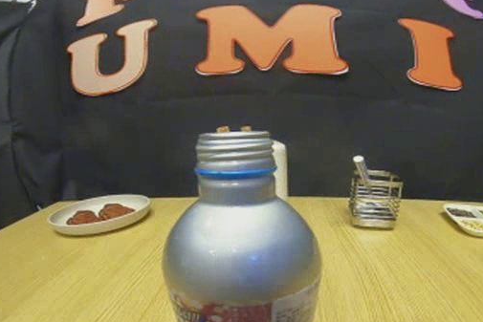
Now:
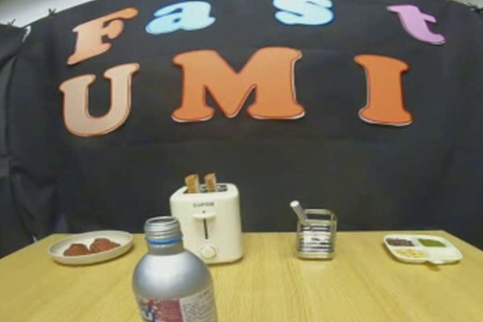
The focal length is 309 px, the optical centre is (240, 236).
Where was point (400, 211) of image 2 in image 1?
[449, 181]
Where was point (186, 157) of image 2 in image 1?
[214, 112]
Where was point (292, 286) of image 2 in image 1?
[355, 258]
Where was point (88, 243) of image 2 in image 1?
[97, 209]
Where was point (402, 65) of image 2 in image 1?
[447, 32]
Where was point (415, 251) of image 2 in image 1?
[482, 224]
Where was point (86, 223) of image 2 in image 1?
[97, 188]
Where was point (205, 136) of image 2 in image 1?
[234, 90]
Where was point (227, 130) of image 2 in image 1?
[260, 84]
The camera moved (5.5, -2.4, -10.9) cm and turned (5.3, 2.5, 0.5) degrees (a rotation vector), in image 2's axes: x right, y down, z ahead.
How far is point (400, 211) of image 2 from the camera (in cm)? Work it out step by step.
Same point in image 1: (449, 181)
Lens distortion: too large to triangulate
Depth by eye ~ 81.0 cm
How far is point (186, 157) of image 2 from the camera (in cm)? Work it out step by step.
Same point in image 1: (214, 112)
Lens distortion: too large to triangulate
Depth by eye ~ 86.8 cm
